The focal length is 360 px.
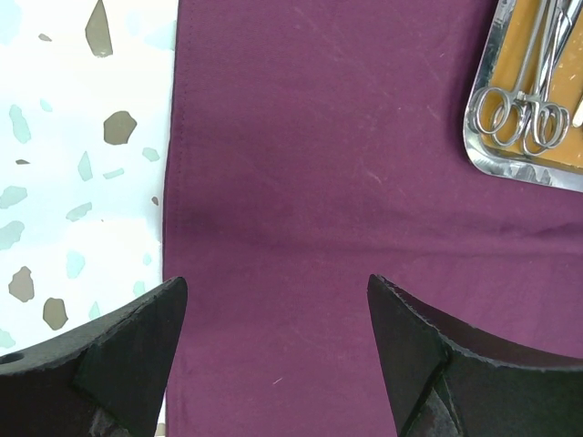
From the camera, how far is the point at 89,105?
17.5 cm

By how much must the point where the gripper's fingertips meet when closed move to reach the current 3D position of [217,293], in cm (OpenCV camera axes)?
(-4.2, 2.1, 7.3)

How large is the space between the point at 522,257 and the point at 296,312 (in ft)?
0.616

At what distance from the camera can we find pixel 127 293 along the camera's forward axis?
8.20 inches

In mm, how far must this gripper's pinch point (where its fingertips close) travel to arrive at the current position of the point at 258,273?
78

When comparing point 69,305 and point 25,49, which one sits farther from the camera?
point 69,305

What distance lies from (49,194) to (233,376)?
0.160 m

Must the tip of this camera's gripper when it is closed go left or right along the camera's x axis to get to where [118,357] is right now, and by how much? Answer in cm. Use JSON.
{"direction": "left", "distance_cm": 3.7}

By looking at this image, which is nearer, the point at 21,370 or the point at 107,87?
the point at 21,370

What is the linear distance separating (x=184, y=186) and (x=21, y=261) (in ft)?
0.312

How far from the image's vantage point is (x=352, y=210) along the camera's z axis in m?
0.227

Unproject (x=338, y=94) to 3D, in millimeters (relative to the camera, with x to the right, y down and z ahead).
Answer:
(23, -73, 203)

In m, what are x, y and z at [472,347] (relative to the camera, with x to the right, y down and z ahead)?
(0.037, 0.027, 0.075)

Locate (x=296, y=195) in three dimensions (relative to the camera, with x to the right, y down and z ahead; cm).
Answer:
(-0.1, -1.6, 21.4)

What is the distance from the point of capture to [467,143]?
0.221 metres

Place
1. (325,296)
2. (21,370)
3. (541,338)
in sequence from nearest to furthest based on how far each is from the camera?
(21,370), (325,296), (541,338)

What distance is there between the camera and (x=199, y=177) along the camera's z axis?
197 millimetres

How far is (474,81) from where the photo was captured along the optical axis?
0.209 metres

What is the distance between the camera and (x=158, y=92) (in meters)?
0.181

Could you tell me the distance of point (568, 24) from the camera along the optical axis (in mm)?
217

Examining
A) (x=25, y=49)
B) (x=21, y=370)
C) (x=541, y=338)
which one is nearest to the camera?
(x=21, y=370)

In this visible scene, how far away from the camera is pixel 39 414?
6.1 centimetres

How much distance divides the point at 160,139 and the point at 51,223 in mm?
73

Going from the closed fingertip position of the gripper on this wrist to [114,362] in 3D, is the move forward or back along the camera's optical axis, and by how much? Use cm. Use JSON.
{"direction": "back", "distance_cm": 6.2}

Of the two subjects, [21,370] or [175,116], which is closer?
[21,370]

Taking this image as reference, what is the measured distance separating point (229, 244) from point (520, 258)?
0.230 m
